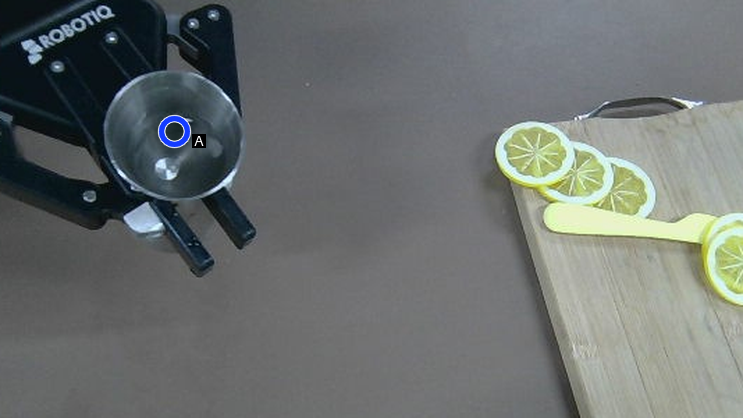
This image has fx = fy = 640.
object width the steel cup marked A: 5.0 cm
